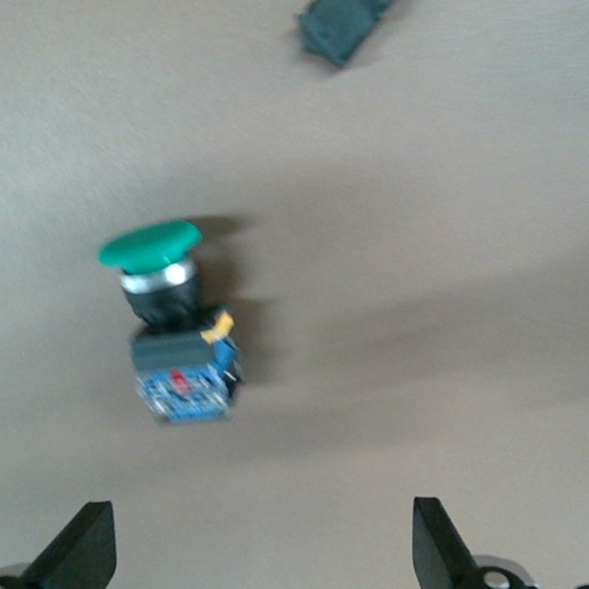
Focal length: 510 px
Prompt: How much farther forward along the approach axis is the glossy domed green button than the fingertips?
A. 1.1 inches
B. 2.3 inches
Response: A

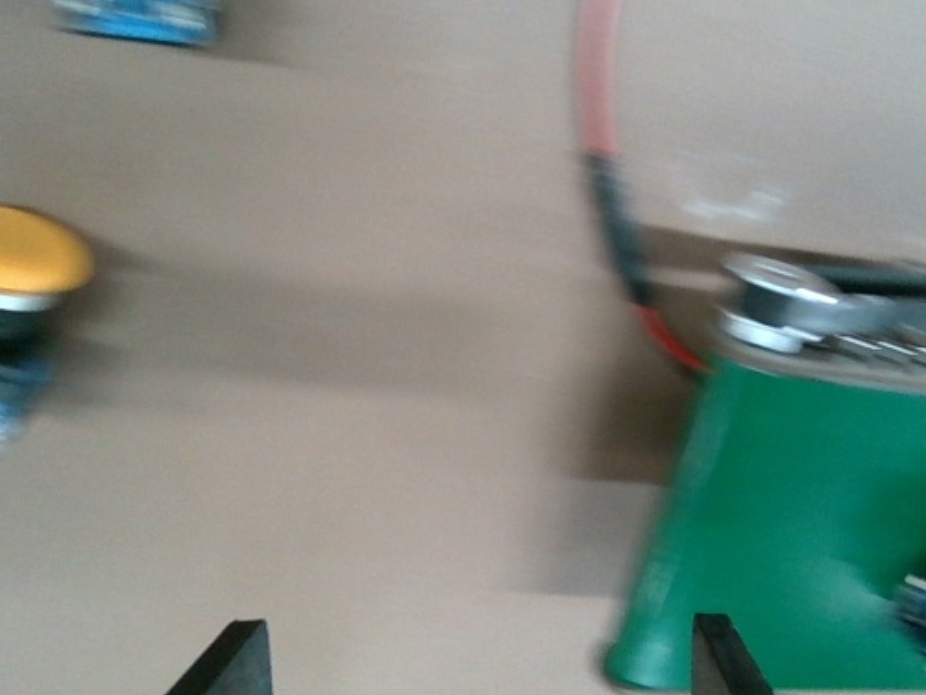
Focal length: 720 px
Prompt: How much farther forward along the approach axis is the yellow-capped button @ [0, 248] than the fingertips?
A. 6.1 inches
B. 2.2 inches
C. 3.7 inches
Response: B

